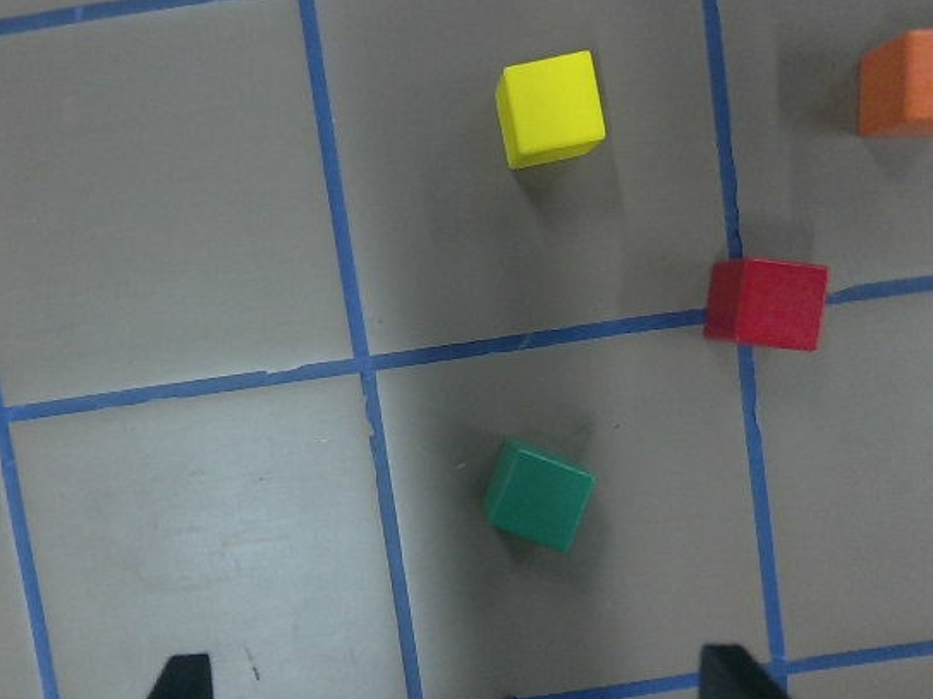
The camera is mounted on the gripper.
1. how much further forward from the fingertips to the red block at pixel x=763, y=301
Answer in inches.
Approx. 12.0 inches.
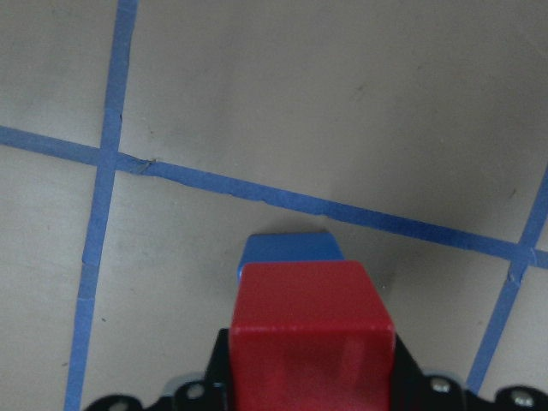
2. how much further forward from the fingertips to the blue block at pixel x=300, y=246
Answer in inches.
Approx. 1.8 inches.
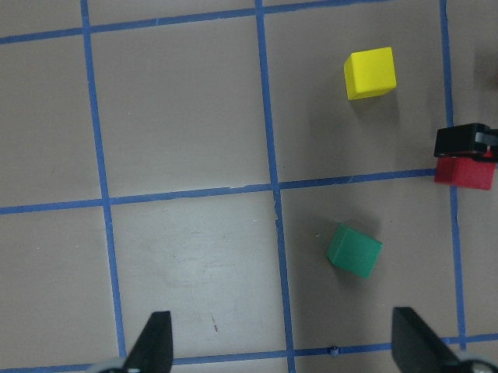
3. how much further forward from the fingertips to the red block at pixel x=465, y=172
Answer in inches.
Approx. 11.3 inches.
